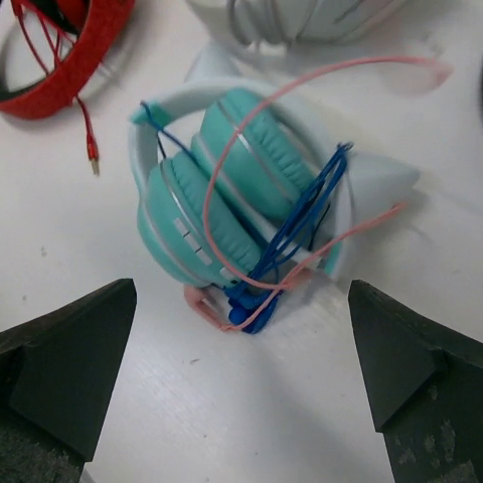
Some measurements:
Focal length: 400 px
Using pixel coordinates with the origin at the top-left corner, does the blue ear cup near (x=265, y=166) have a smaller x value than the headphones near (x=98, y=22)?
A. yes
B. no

B

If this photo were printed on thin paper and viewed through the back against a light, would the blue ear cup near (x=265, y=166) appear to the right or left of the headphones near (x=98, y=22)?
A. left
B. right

A

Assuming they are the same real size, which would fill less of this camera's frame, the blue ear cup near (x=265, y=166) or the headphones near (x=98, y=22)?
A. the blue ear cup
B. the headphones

B

